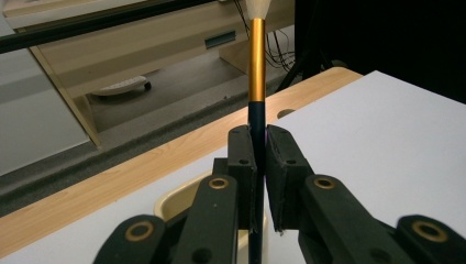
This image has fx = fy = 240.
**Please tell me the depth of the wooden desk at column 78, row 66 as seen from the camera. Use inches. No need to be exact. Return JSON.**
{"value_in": 45}

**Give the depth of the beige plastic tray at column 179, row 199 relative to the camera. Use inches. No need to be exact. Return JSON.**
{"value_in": 9}

